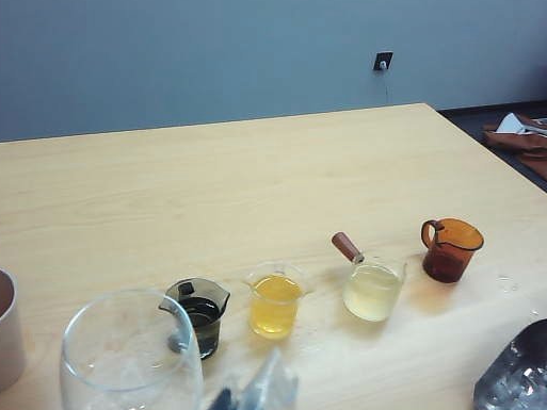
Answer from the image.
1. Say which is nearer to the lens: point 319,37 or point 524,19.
point 319,37
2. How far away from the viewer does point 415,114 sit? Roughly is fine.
98 centimeters
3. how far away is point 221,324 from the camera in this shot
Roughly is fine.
51 centimeters
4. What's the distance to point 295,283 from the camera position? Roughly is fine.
50 centimeters
